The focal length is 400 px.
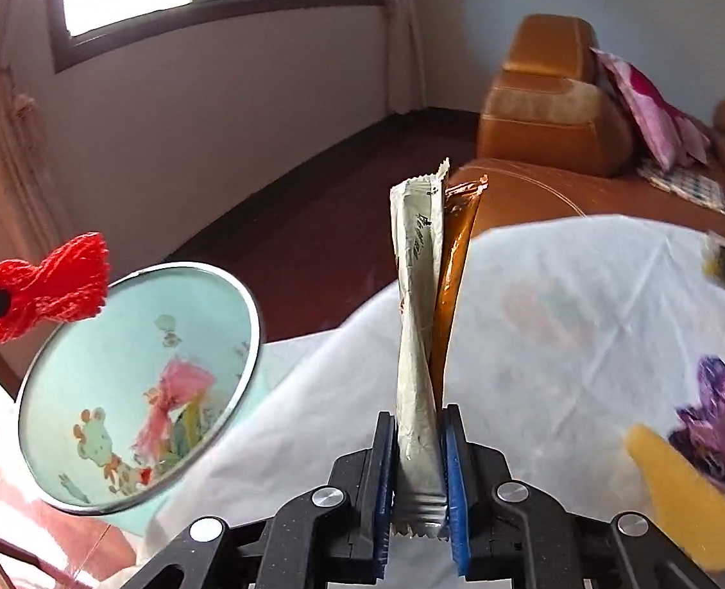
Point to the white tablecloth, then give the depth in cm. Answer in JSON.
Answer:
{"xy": [579, 312], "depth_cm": 22.1}

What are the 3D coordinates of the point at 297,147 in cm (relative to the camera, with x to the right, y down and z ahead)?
(-31.5, -68.5, 174.6)

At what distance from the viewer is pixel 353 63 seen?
1875mm

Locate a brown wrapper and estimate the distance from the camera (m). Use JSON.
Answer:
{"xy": [457, 247], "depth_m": 0.113}

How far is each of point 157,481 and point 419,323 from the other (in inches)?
6.42

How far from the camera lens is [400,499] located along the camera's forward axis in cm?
9.1

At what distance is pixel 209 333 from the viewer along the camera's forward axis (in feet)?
1.17

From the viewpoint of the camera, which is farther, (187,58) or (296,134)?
(296,134)

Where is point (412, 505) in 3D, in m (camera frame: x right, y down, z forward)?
(0.011, 0.053, 0.089)

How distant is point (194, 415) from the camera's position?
0.34 m

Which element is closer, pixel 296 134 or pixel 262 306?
pixel 262 306

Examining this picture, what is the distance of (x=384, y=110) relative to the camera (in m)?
2.29

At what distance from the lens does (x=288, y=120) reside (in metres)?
1.64

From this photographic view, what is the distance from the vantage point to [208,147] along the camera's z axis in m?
1.31

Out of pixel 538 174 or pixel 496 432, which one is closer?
pixel 496 432

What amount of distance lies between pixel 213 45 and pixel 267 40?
0.28 m

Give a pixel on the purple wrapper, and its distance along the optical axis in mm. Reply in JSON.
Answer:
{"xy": [720, 421], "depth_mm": 106}

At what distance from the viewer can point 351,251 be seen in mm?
1457

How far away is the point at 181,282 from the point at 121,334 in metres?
0.08

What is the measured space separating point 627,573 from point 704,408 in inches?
5.18

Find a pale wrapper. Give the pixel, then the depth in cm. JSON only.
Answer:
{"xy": [416, 312], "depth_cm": 11.0}
